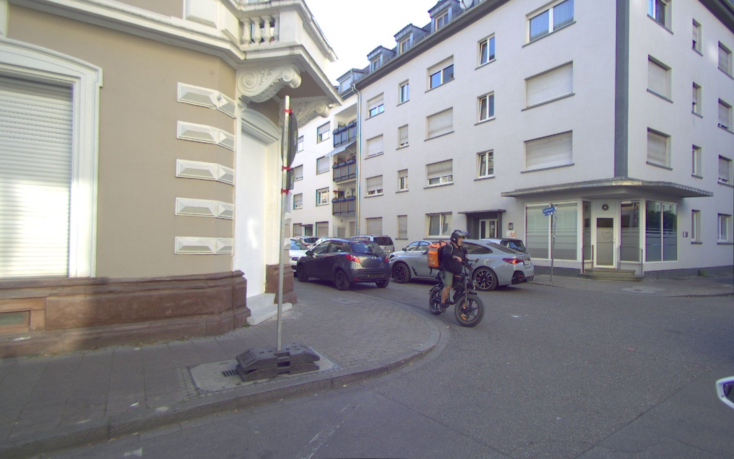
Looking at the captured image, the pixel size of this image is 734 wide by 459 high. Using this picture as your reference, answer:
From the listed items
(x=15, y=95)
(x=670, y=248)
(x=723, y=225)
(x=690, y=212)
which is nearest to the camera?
(x=15, y=95)

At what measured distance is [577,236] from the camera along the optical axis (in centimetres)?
1476

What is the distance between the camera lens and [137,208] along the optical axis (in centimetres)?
521

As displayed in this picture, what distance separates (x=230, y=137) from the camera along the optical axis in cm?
604

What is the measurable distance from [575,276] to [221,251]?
43.3 ft

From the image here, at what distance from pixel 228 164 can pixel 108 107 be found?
1698 millimetres

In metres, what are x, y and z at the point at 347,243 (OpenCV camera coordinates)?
(-0.64, 0.30, 10.86)

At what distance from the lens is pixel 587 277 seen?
14.0m

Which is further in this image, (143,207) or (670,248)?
(670,248)

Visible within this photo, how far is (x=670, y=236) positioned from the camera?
16.1 meters

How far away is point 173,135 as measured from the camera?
543 cm

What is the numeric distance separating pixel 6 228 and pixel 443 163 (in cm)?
1888

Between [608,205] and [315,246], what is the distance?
465 inches

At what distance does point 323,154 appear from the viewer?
3094cm

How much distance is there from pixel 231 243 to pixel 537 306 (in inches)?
255

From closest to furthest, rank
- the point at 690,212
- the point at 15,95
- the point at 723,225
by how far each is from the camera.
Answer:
the point at 15,95
the point at 690,212
the point at 723,225

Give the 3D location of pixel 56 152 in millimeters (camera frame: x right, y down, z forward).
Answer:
(-4129, -1016, 4959)

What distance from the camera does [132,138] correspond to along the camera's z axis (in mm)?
5175

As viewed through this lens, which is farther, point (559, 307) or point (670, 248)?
point (670, 248)

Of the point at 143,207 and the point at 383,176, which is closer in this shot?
the point at 143,207

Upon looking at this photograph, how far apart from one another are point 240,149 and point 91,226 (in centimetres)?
272

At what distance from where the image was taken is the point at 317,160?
34.2 m

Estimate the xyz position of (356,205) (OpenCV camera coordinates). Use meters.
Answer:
(-0.97, -1.88, 28.18)
